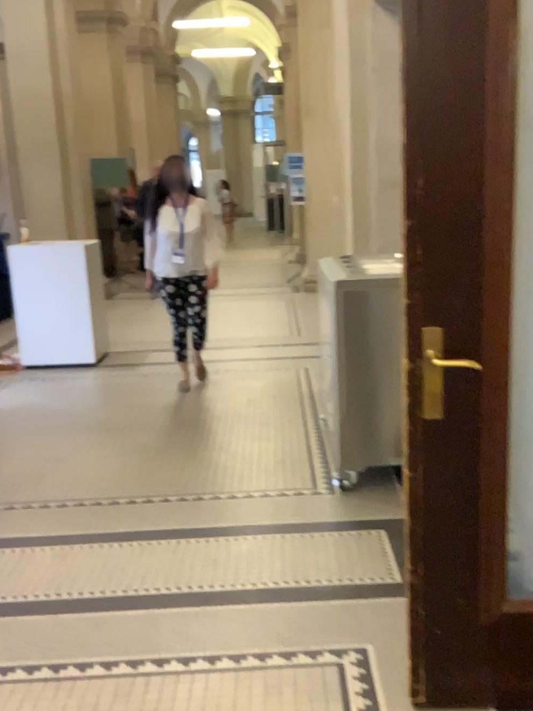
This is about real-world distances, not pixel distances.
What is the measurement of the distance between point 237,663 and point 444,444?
1.00 metres

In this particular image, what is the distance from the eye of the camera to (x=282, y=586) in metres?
3.15

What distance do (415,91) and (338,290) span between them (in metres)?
1.86

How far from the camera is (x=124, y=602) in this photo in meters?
3.08

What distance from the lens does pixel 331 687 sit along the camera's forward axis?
8.17 ft

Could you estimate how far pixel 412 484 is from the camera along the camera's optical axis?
7.52 feet

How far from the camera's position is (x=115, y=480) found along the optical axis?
4355mm

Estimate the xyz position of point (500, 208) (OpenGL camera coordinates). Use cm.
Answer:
(56, 35, -208)

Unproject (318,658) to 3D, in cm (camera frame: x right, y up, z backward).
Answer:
(16, -94, -265)

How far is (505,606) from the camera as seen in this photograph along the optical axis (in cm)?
228

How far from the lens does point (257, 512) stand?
385 cm

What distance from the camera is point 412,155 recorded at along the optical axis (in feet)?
7.16

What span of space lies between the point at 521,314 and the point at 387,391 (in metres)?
1.29

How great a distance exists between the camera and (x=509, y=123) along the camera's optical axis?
6.79 ft

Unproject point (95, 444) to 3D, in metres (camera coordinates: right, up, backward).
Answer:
(-0.96, -0.50, -4.95)
